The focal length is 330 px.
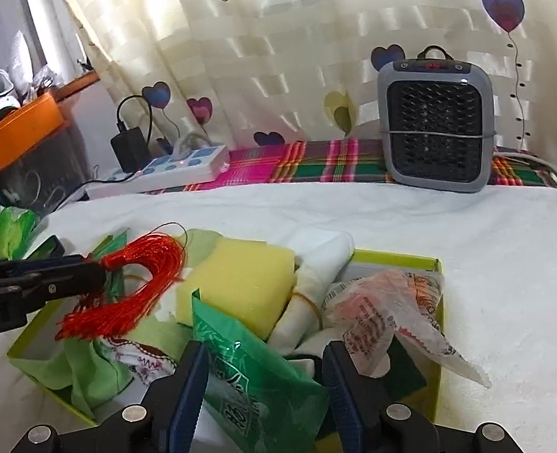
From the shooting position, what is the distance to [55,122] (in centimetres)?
51.0

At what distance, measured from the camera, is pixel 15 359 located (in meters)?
0.167

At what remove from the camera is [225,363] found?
0.115m

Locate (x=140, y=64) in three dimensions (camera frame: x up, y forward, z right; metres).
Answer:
(0.254, 0.429, -0.205)

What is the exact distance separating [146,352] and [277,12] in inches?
16.87

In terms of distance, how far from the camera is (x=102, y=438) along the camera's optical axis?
0.057m

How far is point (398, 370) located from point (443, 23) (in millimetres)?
402

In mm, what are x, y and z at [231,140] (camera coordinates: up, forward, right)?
(141, 522, -75)

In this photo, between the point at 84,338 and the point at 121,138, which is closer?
the point at 84,338

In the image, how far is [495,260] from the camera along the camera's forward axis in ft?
0.678

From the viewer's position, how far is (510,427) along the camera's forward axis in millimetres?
113

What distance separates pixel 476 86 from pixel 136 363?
0.327m

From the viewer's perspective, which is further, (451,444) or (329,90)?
(329,90)

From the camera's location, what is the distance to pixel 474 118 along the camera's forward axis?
25.2cm

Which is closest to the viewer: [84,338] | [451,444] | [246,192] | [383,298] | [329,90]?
[451,444]

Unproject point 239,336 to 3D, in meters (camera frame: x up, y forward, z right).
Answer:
(-0.040, 0.114, -0.014)

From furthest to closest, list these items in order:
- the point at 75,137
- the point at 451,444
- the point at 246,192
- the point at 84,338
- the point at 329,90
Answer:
the point at 75,137 → the point at 329,90 → the point at 246,192 → the point at 84,338 → the point at 451,444

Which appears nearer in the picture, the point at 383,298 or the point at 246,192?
the point at 383,298

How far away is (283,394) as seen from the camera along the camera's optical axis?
10.5 centimetres

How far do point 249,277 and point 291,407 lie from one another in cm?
6.7

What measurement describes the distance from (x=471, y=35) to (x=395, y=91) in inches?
7.33

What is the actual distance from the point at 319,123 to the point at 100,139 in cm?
43.7

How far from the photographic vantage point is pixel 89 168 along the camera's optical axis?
2.088 feet
